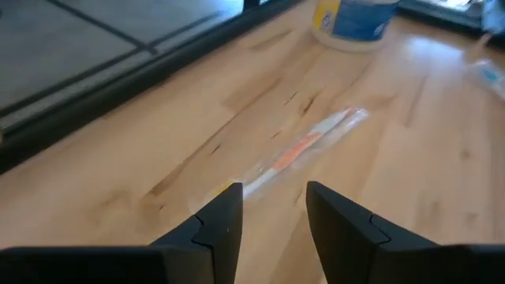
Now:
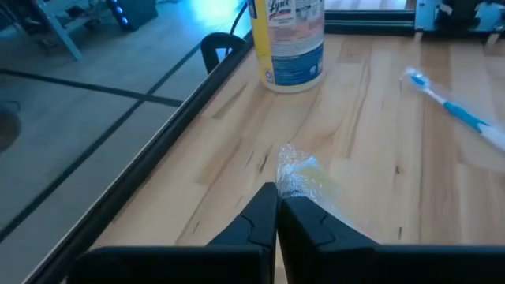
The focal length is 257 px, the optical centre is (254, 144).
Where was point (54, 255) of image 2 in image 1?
[16, 129]
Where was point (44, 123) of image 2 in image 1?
[25, 39]
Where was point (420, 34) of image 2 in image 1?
[487, 37]
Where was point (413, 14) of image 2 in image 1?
[478, 18]
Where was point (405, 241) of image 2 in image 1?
[478, 228]
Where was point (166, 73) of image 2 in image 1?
[175, 31]
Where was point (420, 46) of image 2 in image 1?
[484, 49]
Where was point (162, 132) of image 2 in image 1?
[190, 42]
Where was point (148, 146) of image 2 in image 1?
[170, 50]
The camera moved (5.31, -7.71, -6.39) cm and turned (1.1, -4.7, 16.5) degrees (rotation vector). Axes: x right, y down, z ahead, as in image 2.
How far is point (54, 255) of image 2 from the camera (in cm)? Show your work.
In image 1: (16, 129)
Lens distortion: small
Without the rotation = (16, 129) rotated by (-1.1, 4.7, -16.5) degrees = (58, 196)
Disparity in y = 196 − 255 = -59 px
Pixels from centre = 196 − 144 = 52 px
Depth = (focal length × move down − pixels from centre × move ahead) ÷ disparity = (257 × (-7.71) − 52 × (-6.39)) ÷ (-59) = (-1981.47 − (-332.28)) ÷ (-59) = -1649.19 ÷ (-59) = 28.0 cm
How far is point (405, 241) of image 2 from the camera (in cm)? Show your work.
In image 1: (478, 228)
Lens distortion: small
Without the rotation = (478, 228) rotated by (-1.1, 4.7, -16.5) degrees = (536, 164)
Disparity in x = 536 − 405 = 131 px
Pixels from centre = 536 − 254 = 282 px
Depth = (focal length × move right − pixels from centre × move ahead) ÷ disparity = (257 × 5.31 − 282 × (-6.39)) ÷ 131 = (1364.67 − (-1801.98)) ÷ 131 = 3166.65 ÷ 131 = 24.2 cm
